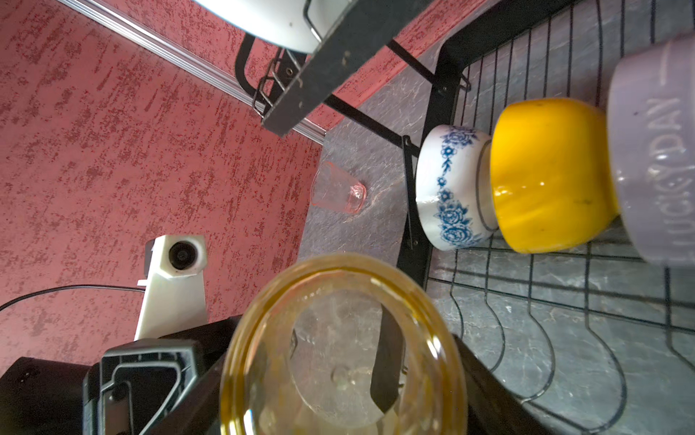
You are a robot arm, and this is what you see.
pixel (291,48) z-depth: 0.11 m
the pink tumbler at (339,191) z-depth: 0.45 m
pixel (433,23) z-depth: 0.45 m
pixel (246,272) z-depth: 0.66 m
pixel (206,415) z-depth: 0.07 m
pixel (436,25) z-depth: 0.45 m
